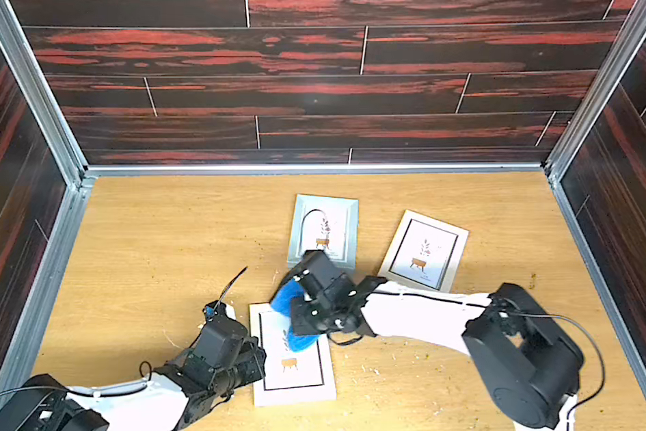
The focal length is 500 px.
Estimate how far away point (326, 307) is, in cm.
77.4
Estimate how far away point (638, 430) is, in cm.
84.8
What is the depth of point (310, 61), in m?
1.015
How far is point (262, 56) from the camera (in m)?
0.997
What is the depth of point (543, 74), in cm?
105.5
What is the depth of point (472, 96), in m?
1.096
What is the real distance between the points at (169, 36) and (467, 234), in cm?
74.1
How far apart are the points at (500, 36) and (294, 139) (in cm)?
48.4
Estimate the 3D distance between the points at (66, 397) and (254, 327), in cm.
48.0
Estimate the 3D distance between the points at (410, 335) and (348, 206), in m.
0.538
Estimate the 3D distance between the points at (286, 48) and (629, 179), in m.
0.722
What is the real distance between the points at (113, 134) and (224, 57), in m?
0.363
